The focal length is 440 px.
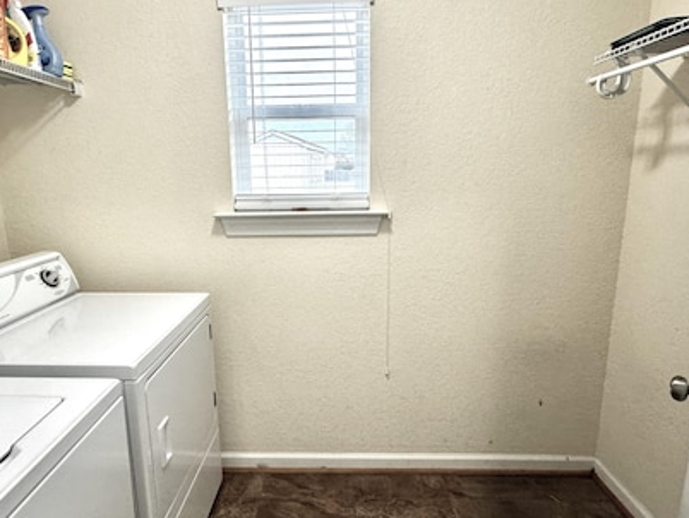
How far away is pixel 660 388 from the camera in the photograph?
1670 mm

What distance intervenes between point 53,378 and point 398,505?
1.43 m

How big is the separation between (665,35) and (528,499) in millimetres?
1749

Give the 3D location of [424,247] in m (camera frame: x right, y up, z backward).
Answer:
(0.33, 0.05, -1.88)

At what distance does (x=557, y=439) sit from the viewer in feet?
6.75

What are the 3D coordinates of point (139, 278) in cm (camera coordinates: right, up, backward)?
(-90, -9, -186)

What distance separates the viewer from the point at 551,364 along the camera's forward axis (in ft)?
6.52

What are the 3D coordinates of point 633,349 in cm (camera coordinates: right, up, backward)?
(113, -36, -183)

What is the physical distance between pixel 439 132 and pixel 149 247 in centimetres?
130

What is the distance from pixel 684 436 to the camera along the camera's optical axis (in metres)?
1.56

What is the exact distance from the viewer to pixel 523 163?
1.82m

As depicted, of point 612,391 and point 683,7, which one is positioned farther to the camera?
point 612,391

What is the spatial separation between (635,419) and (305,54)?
193 cm

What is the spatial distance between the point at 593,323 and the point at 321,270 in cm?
119

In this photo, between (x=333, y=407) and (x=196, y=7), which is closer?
(x=196, y=7)

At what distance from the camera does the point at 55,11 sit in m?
1.66

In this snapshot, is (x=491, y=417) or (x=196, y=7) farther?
(x=491, y=417)

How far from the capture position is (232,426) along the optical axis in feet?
6.60

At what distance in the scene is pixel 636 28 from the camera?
1.73 m

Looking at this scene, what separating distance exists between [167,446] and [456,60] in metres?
1.70

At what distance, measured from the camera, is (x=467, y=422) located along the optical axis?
2033 millimetres
